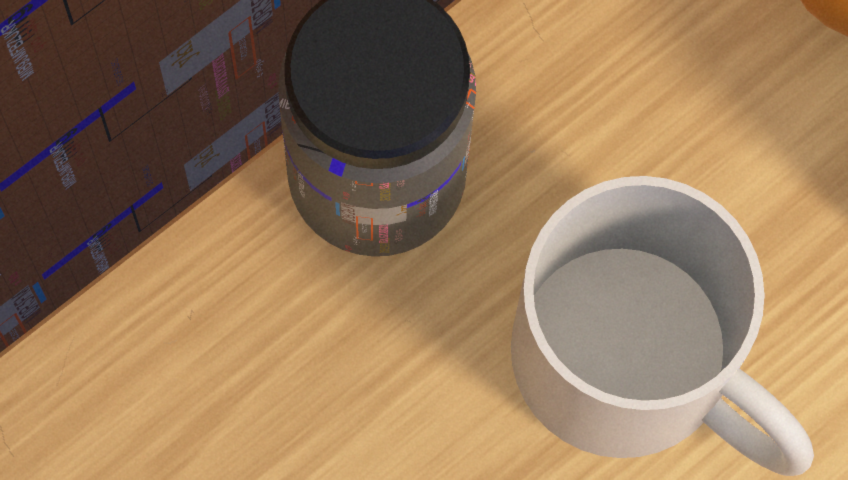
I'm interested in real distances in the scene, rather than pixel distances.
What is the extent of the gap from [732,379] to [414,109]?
5.24 inches

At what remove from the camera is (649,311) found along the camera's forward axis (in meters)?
0.92

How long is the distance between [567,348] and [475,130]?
0.09 metres

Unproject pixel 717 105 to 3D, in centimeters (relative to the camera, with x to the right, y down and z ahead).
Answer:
(10.3, -4.7, 94.6)

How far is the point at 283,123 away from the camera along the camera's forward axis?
84.6 cm

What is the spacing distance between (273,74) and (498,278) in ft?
1.80

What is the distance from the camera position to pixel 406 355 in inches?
36.24

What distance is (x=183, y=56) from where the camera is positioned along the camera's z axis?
132.7 centimetres

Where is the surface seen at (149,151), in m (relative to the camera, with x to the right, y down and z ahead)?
(-0.145, -0.047, 1.416)

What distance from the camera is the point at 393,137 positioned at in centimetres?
81.8

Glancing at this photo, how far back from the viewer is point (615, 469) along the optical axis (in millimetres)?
912

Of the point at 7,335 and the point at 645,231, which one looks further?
the point at 7,335

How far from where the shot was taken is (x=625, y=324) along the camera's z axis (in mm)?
921

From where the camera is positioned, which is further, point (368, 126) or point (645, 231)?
point (645, 231)

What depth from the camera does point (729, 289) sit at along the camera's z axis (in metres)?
0.89
